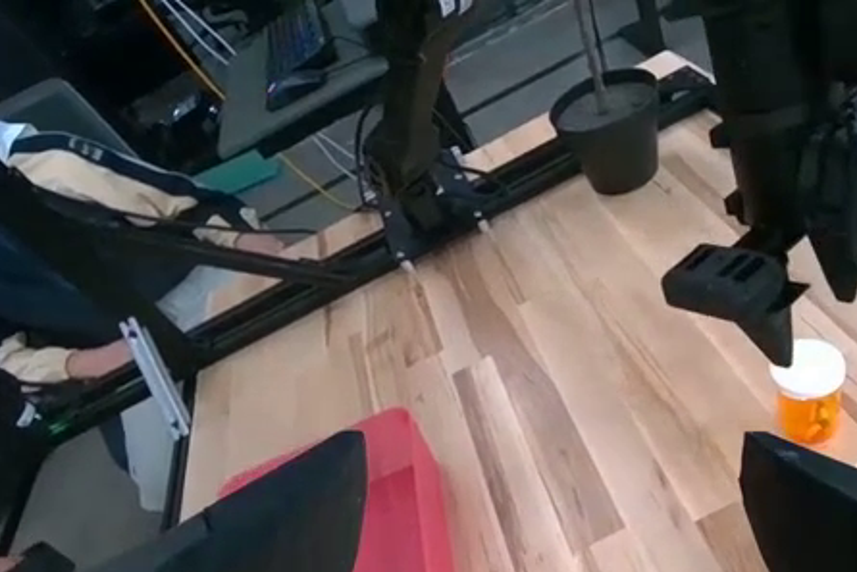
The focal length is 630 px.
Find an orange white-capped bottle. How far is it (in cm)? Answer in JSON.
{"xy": [807, 382], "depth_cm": 39.9}
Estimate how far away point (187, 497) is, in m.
0.65
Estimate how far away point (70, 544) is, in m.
2.08
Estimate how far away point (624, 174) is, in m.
0.69
